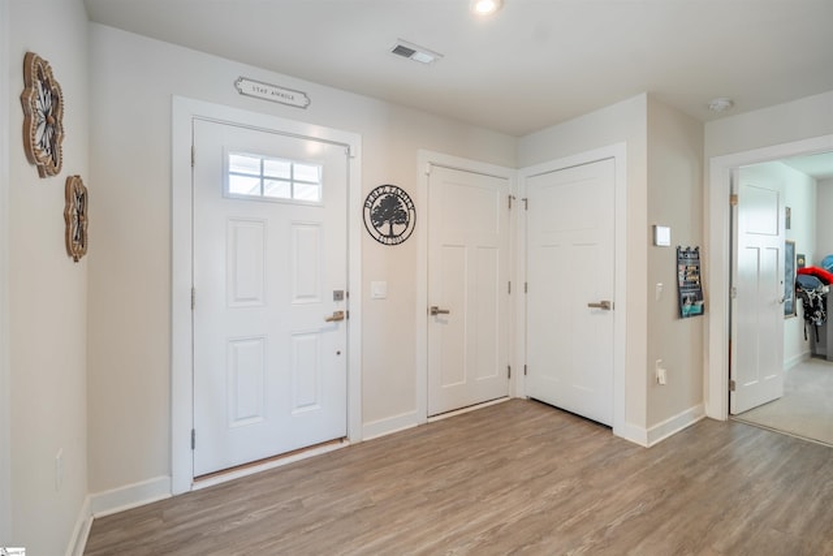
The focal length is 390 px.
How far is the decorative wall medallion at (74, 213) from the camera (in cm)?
171.6
